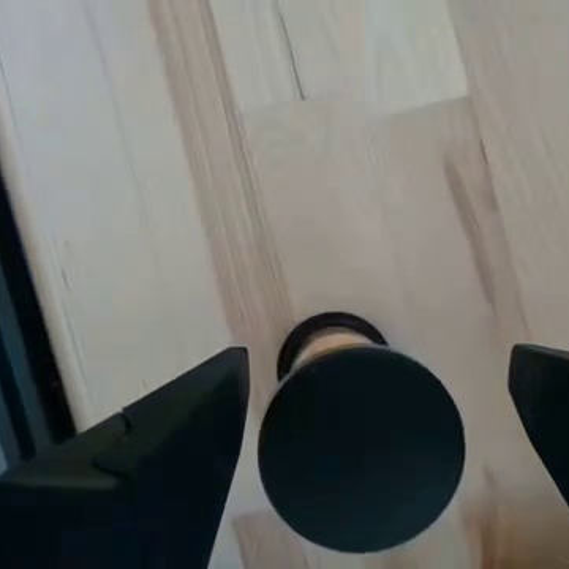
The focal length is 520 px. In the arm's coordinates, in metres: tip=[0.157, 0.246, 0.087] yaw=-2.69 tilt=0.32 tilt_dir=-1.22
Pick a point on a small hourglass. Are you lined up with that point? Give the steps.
Small hourglass: pixel (361, 443)
Where the gripper would land: (388, 370)
Offset right in the image ≈ -0.007 m
Offset up in the image ≈ -0.016 m
Image right, in the arm's axes = (cos(yaw), sin(yaw)) = (cos(-2.69), sin(-2.69)) = (-0.900, -0.436)
Image up, in the arm's axes = (-sin(yaw), cos(yaw)) = (0.436, -0.900)
Move = offset right · image right + offset up · image up = -0.007 · (-0.900, -0.436) + (-0.016) · (0.436, -0.900) = (-0.001, 0.017) m
Goal = tip + move = (0.157, 0.246) + (-0.001, 0.017) = (0.156, 0.263) m
Distance to move = √((-0.001)² + 0.017²) = 0.017 m
Lined up (within 0.02 m)? 0.017 < 0.02, so yes
